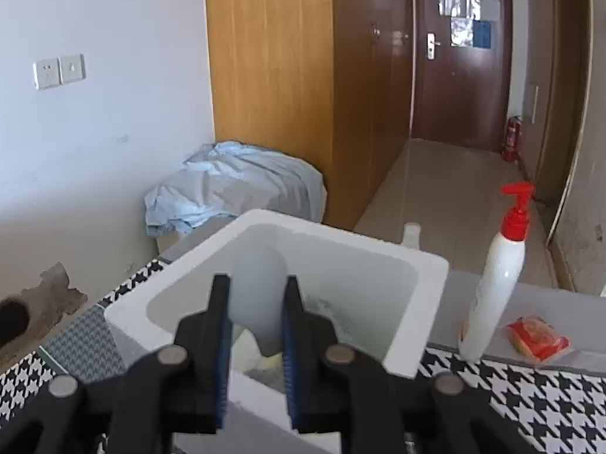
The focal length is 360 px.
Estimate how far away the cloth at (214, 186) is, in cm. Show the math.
Physical size ≈ 69.3 cm
Edge pixels: (148, 192), (321, 177)
Size in pixels = √((321 - 148)² + (192 - 177)²) = 174 px
Depth = focal length · physical size / size in pixels = 360 · 69.3 / 174 = 143.4 cm
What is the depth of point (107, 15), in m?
1.060
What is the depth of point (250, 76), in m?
1.493
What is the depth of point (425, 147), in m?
3.323
